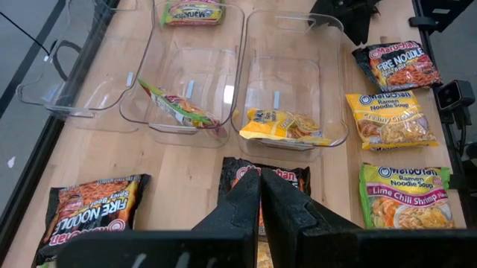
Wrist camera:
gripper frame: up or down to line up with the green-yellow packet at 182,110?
down

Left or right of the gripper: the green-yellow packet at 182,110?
left

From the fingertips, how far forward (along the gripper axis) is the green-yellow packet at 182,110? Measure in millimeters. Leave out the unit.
218

